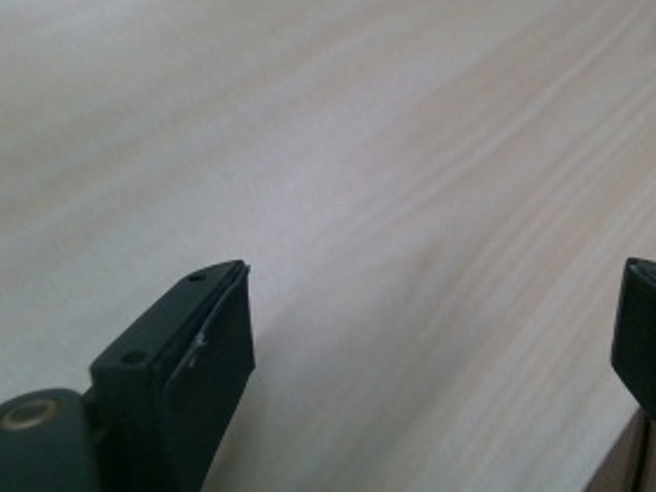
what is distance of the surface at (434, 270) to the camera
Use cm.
Approximately 14 cm.

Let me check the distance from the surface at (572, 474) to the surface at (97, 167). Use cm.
Approximately 15 cm.

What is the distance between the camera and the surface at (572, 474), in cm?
Approximately 12 cm.

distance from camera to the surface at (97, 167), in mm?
Approximately 138 mm.

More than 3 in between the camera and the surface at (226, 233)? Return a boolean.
True

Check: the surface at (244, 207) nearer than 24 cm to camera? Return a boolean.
True

